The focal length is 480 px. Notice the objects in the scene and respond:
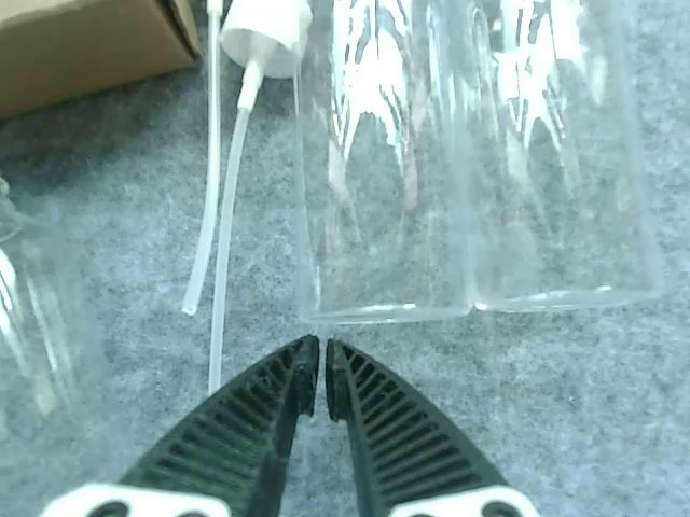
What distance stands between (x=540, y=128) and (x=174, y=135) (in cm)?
11.0

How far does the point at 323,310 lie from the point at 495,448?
0.06m

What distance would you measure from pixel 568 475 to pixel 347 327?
0.07 m

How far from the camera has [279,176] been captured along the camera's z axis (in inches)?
5.69

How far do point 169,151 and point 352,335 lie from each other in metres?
0.08

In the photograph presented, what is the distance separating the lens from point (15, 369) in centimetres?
13.7

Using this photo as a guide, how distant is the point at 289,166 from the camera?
5.71 inches

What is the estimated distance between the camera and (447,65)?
5.84 inches

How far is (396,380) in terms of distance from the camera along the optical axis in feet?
0.35

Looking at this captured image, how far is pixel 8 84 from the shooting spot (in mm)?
131

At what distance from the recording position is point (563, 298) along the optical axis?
0.452ft

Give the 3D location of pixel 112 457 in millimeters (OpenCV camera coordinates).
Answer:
(-67, 54, 133)

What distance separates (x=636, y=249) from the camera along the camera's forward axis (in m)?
0.14

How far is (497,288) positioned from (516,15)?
8.5 cm

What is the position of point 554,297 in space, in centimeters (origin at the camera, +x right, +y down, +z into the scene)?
(5.6, 1.1, 13.8)

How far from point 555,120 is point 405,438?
0.11 metres

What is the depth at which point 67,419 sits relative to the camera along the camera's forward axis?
13.5cm

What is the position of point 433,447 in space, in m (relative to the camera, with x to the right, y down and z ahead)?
(0.014, 0.035, 0.089)
